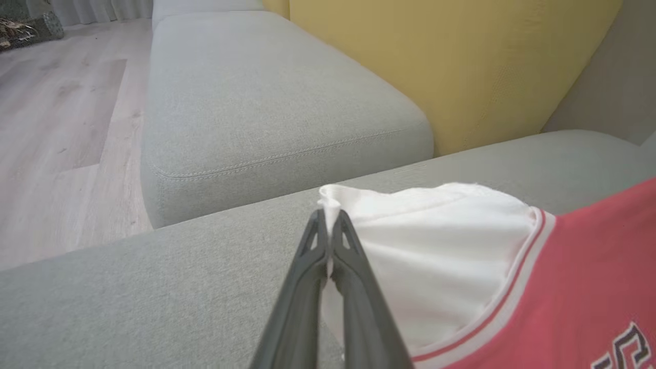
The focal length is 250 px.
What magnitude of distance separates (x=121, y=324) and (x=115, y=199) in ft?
2.478

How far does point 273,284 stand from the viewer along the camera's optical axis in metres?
0.200

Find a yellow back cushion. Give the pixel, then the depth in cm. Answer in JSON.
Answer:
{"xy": [451, 66], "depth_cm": 49.9}

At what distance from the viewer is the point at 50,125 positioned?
996 mm

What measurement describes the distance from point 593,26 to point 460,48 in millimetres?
241

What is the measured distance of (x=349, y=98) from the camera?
1.610 feet

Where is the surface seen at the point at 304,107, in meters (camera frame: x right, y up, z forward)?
(-0.042, 0.159, 0.452)

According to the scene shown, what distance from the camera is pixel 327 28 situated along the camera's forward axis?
88.4 cm

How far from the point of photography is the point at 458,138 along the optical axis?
1.800ft

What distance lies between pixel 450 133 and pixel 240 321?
1.823 feet

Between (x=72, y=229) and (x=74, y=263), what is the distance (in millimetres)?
637

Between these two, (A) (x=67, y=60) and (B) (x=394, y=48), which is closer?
(B) (x=394, y=48)

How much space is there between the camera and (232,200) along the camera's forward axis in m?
0.375

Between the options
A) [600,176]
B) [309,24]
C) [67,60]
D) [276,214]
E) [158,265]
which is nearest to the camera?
[158,265]

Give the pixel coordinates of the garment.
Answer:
(435, 255)

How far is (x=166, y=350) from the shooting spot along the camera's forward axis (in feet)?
0.537

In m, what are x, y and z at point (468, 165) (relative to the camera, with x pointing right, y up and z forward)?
(0.197, 0.042, 0.347)

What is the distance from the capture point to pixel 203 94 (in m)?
0.466

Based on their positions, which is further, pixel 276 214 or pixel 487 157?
pixel 487 157
